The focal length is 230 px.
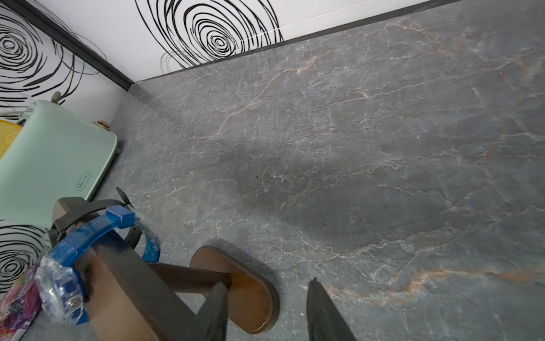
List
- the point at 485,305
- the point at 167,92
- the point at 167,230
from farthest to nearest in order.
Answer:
the point at 167,92 → the point at 167,230 → the point at 485,305

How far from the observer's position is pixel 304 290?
0.759 ft

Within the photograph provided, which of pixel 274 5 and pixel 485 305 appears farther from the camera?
pixel 274 5

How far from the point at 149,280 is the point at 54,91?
2.437 ft

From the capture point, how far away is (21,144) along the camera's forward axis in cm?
41.0

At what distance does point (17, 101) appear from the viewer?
0.55 meters

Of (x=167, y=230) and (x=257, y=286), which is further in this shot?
(x=167, y=230)

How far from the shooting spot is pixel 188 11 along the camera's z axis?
1.445 ft

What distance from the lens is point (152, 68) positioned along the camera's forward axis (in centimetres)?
64.0

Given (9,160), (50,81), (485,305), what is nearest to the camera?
(485,305)

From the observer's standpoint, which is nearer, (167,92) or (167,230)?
(167,230)

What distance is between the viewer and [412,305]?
18.9 centimetres

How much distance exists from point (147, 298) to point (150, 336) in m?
0.02

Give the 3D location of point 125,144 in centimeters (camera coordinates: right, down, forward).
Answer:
(-35.7, -5.8, 55.3)

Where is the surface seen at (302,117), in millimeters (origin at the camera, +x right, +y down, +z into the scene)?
(41, -67, 314)

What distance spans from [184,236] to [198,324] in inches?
11.46

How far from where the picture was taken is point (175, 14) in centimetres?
45.3

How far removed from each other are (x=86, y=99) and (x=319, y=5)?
0.69 meters

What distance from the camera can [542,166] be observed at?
0.596 ft

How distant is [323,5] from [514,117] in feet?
0.93

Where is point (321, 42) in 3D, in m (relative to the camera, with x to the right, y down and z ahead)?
(0.074, -0.182, 0.350)

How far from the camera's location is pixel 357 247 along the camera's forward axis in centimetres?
22.3

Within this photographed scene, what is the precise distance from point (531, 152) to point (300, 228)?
0.20 metres
